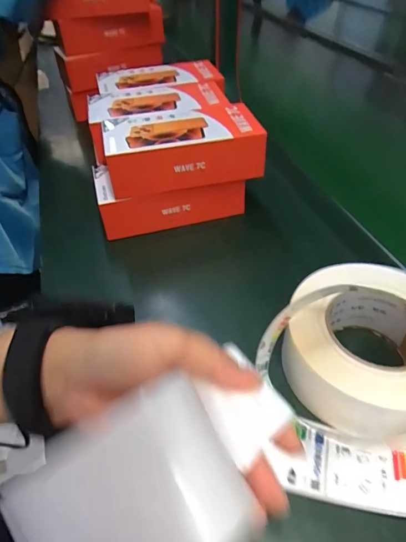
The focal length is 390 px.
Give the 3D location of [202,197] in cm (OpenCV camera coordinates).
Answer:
(0.0, -9.0, 47.7)

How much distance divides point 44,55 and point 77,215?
554mm

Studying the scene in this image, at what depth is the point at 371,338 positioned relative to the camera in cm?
37.8

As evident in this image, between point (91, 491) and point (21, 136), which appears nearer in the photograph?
point (91, 491)

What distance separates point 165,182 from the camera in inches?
17.56

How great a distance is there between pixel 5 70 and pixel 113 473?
0.88 metres

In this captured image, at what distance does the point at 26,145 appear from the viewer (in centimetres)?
74.3

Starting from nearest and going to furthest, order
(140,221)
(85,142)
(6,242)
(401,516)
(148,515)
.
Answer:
(148,515)
(401,516)
(140,221)
(6,242)
(85,142)

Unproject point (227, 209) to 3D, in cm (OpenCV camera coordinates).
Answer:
(3.1, -7.9, 49.9)

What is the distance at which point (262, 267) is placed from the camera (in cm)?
63.9

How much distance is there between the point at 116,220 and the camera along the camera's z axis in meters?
0.47

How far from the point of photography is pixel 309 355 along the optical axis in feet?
0.98

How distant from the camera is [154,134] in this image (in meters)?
0.45

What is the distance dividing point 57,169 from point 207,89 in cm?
35.4

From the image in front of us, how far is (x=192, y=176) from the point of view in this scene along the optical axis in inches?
17.78

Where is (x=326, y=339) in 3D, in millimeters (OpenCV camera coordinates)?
(96, 53, 304)

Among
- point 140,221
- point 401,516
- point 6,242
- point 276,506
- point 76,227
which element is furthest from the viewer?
point 76,227

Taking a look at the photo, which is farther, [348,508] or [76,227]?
[76,227]

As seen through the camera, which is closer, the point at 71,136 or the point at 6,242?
the point at 6,242

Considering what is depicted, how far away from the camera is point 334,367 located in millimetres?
292

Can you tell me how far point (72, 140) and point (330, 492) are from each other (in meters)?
0.76

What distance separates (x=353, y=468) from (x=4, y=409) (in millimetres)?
245

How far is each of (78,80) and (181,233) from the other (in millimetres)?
443
